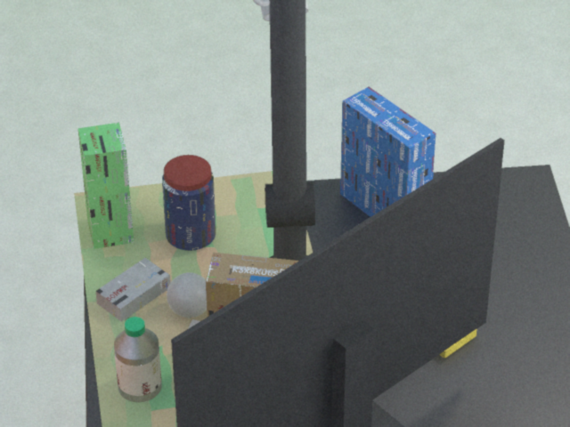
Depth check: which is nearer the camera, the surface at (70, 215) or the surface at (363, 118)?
The surface at (363, 118), it seems.

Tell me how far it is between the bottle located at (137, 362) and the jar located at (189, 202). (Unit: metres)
It's about 0.34m.

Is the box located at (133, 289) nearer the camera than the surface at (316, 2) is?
Yes.

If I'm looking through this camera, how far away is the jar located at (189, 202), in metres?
The jar located at (189, 202) sits about 2.86m away.

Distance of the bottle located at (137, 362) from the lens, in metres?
The bottle located at (137, 362) sits about 2.63m away.

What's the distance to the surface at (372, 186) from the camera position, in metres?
I'd say 2.95m.

